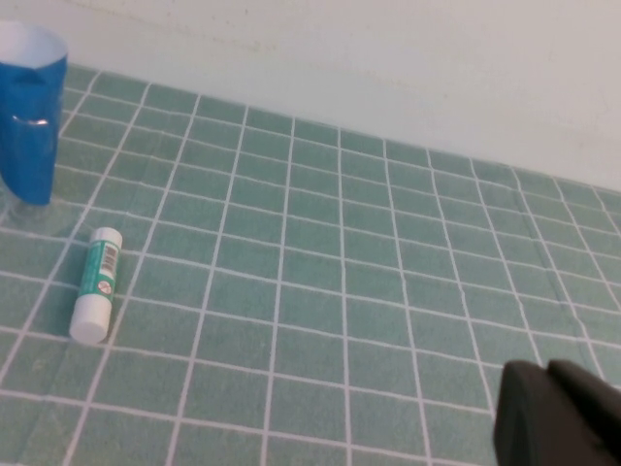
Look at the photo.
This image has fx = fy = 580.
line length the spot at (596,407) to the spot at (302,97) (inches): 19.2
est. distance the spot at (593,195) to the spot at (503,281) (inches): 8.5
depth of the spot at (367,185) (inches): 20.0
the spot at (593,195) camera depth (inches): 23.8
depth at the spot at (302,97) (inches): 21.7
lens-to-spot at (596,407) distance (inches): 3.7
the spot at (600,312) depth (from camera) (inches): 18.3
